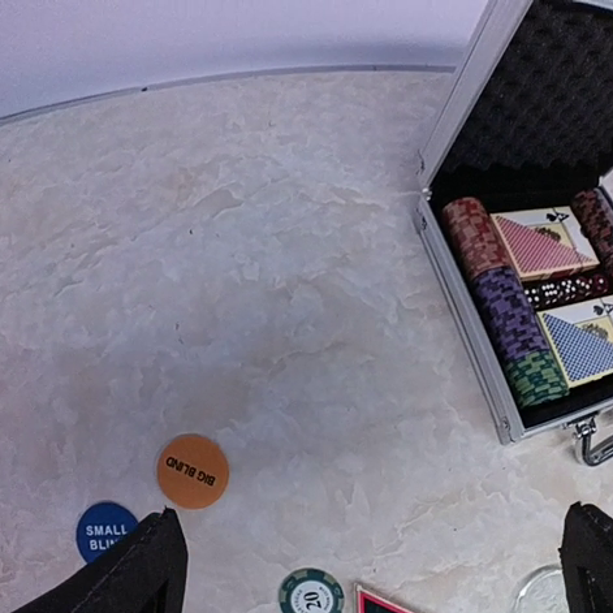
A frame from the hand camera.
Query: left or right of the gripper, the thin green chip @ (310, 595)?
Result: left
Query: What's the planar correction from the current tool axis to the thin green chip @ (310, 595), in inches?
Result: left: 1.4; down: 7.0
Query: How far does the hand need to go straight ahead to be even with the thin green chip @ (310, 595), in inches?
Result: 3.3
